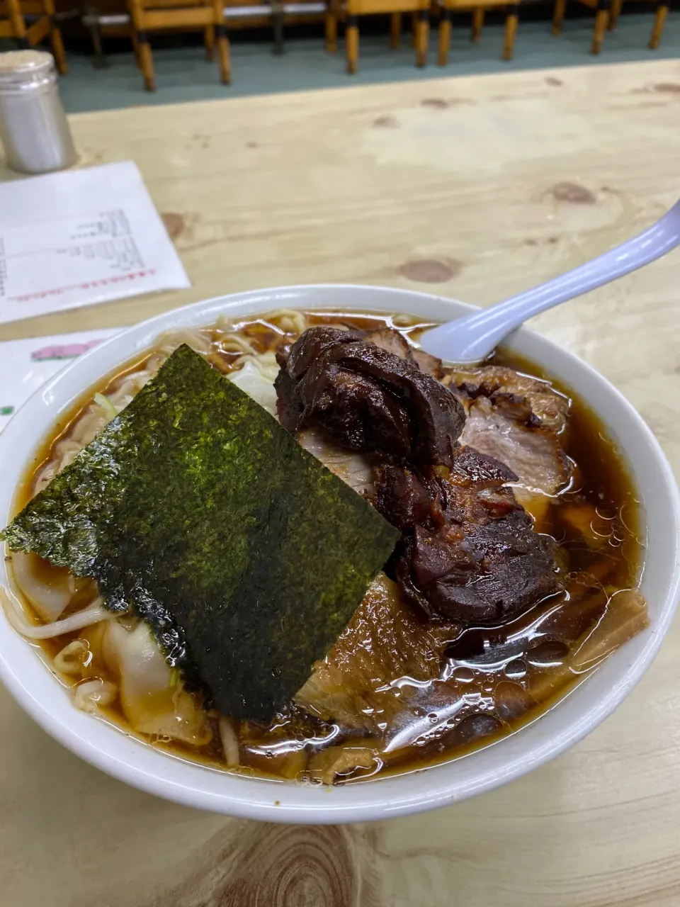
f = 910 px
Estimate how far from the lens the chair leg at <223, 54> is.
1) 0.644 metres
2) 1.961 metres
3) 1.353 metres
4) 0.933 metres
2)
